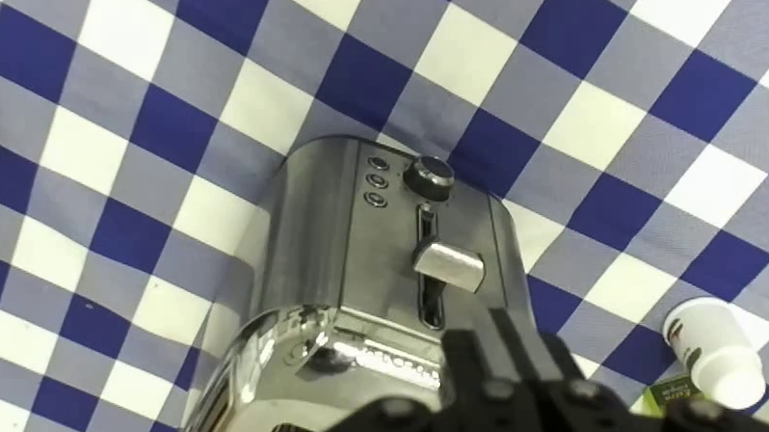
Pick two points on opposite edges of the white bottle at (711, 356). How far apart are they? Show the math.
True size ~ 4.2 cm
Opposite edges: (683, 371), (749, 338)
Size in pixels = sqrt((749 - 683)**2 + (371 - 338)**2) = 74 px
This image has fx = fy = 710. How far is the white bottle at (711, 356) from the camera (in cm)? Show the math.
Distance from the camera = focal length * true size / size in pixels = 710 * 4.2 / 74 = 40.3 cm
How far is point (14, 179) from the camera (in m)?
0.43
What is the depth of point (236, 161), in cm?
42.0
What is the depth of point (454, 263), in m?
0.29
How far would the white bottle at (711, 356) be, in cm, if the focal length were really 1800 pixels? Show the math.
Distance from the camera = focal length * true size / size in pixels = 1800 * 4.2 / 74 = 102.2 cm
